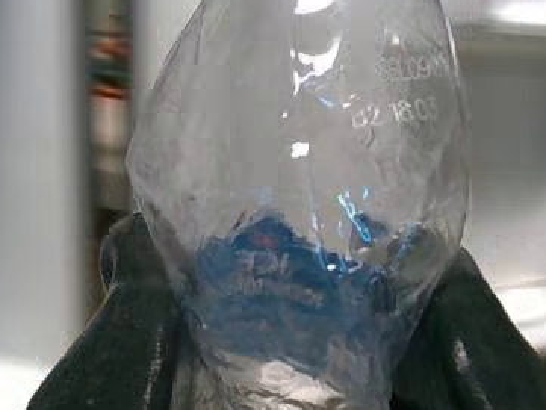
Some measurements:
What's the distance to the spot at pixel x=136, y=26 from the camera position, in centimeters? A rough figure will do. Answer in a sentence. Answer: I'd estimate 32 cm.
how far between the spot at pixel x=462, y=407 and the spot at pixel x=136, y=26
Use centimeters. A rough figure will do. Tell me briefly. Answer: Close to 30 cm.
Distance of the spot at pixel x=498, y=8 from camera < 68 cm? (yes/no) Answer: Yes
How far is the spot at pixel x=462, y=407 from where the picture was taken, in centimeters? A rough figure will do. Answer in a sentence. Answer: The depth is 6 cm.
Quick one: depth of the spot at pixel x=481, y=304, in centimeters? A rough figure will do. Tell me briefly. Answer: 7 cm.
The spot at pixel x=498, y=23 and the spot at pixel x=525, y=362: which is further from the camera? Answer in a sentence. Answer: The farther one is the spot at pixel x=498, y=23.
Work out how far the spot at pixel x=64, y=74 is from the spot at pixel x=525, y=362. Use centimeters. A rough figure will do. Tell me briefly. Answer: Around 33 cm, point to point.
